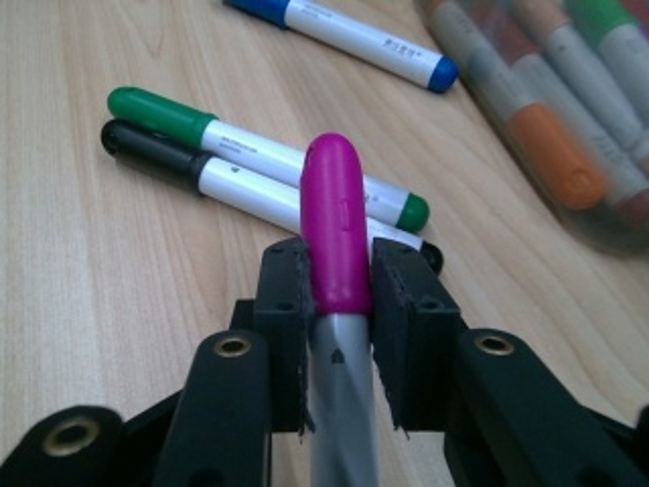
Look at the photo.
| range offset the pale wood-grain desk located at x=5, y=203 behind the magenta marker located at x=335, y=230 (millimeters) | 57 |
| range offset the blue marker located at x=349, y=35 behind the green marker located at x=264, y=153 (millimeters) | 48 |
| range offset the black marker located at x=218, y=181 behind the point at x=333, y=378 (millimeters) | 71 |
| range offset the point at x=122, y=39 behind the point at x=21, y=370 (millimeters) | 86 |
| the point at x=270, y=222 camera depth (millimeters) | 165 |
